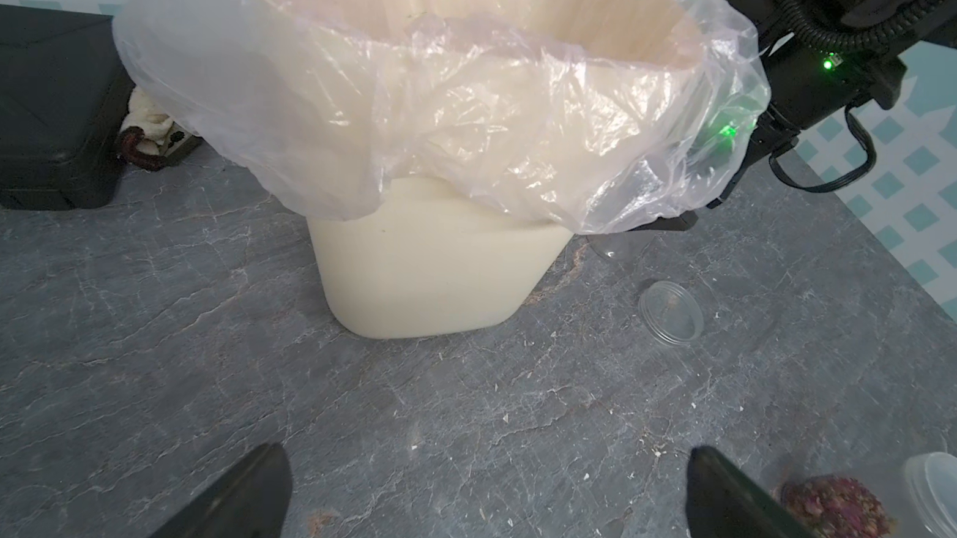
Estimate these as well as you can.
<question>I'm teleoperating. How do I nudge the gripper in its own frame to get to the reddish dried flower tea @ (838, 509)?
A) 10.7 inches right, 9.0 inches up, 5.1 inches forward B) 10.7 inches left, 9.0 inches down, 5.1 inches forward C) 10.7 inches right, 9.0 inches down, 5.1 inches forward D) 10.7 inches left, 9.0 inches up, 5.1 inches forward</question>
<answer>C</answer>
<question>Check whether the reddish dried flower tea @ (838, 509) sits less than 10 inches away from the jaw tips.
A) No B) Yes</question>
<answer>A</answer>
